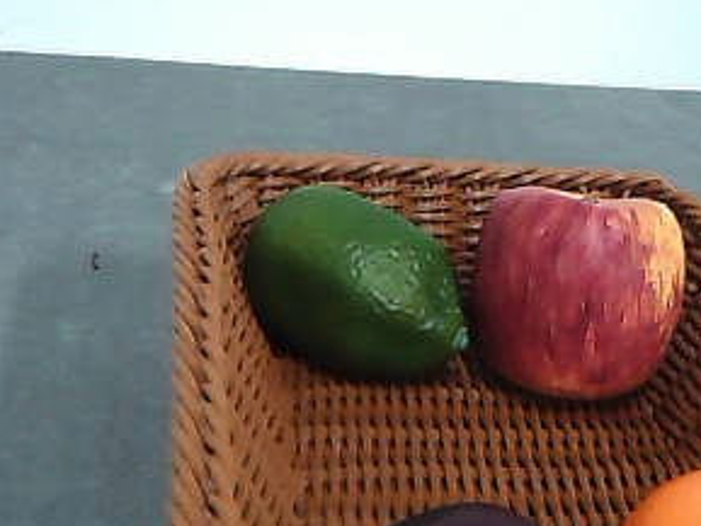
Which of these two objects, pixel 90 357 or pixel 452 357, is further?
pixel 90 357

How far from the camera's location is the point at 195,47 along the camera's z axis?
2.330 ft

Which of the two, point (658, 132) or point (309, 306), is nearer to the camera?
point (309, 306)

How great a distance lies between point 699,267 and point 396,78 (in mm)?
379

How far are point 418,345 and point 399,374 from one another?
15 mm

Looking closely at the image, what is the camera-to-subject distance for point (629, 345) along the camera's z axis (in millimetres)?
343

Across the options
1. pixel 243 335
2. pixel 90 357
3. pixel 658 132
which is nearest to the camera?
pixel 243 335

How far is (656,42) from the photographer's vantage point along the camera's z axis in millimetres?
753

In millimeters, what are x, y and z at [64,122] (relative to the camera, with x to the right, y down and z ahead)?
(-151, -74, 601)

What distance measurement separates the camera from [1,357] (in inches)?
15.31

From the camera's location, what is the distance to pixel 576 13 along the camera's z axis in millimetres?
735

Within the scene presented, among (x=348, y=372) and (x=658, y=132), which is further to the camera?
(x=658, y=132)

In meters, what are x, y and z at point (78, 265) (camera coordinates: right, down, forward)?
(-0.110, 0.001, 0.456)

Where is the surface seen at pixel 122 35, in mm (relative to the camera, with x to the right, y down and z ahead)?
(-139, -139, 700)

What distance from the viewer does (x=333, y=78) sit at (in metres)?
0.719

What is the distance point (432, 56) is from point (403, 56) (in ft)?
0.064

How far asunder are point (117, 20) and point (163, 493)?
43.3 cm

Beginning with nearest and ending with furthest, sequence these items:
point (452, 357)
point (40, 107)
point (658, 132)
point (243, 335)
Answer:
1. point (243, 335)
2. point (452, 357)
3. point (40, 107)
4. point (658, 132)

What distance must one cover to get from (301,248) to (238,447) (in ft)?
0.368

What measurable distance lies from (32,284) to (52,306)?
20 mm

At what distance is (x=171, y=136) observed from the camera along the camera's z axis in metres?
0.598

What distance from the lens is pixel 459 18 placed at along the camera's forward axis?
72.6 centimetres

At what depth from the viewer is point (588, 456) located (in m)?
0.349
